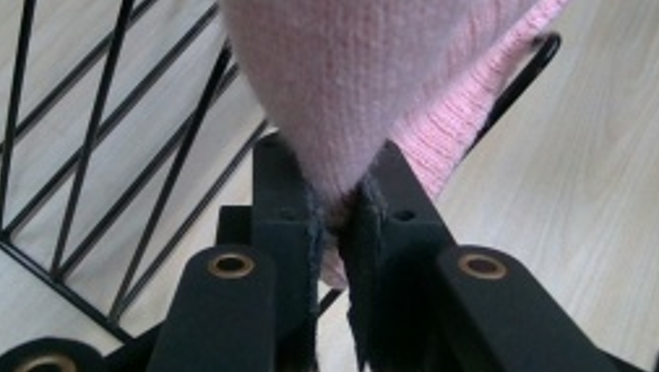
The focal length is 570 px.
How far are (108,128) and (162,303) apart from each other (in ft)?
0.302

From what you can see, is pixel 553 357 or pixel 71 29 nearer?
pixel 553 357

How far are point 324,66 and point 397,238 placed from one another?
0.026m

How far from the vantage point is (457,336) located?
0.230ft

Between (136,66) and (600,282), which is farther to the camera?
(600,282)

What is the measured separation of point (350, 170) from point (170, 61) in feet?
0.768

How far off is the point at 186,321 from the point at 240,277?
0.41 inches

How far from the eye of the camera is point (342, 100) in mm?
80

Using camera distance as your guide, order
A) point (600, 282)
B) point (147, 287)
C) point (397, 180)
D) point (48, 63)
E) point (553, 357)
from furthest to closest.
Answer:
point (600, 282)
point (48, 63)
point (147, 287)
point (397, 180)
point (553, 357)

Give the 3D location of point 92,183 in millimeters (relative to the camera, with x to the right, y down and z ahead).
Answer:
(-116, -1, 268)

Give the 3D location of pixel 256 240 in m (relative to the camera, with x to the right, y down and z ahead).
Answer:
(-0.011, 0.008, 0.082)

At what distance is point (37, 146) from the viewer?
0.266 metres

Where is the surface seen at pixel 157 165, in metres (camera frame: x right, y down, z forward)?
(-0.086, -0.010, 0.276)

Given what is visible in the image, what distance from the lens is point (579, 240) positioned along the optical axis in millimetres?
321

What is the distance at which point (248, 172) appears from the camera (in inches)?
11.35

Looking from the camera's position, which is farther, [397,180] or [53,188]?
[53,188]

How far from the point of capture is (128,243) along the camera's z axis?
26.2 cm

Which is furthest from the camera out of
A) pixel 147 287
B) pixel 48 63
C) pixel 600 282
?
pixel 600 282

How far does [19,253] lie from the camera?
0.805 feet

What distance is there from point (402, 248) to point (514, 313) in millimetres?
19

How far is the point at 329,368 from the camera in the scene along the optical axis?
0.881 ft

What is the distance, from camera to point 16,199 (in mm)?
256

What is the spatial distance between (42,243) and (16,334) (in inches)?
1.61
